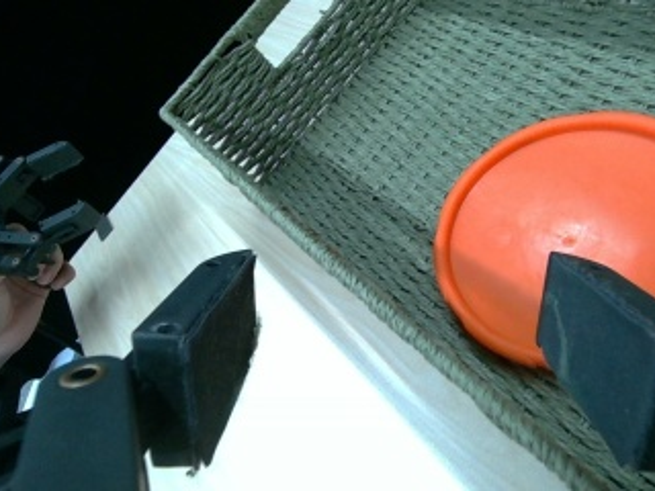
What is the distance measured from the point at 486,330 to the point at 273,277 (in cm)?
19.3

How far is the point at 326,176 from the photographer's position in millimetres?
379

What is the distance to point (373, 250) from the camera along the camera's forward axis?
31.9 centimetres

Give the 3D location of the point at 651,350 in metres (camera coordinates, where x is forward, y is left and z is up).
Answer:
(0.065, -0.049, -0.016)

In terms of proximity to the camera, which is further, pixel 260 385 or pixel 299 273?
pixel 299 273

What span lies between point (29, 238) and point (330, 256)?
0.315 m

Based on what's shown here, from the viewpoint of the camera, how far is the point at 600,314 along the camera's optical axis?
0.078 m

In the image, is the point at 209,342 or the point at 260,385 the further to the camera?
the point at 260,385

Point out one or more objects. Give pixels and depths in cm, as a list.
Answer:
- disc (596,215): 22.8 cm

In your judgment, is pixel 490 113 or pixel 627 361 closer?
pixel 627 361

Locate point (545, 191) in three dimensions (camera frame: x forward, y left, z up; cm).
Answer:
(24.8, -12.5, 3.1)

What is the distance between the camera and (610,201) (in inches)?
8.92

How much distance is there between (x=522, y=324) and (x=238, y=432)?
0.215 metres

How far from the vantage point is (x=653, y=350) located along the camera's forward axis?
0.064m

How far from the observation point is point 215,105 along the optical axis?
0.358 m

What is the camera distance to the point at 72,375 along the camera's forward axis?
6.7 centimetres

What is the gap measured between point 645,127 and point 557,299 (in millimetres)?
192

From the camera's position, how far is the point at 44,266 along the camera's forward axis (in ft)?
1.493
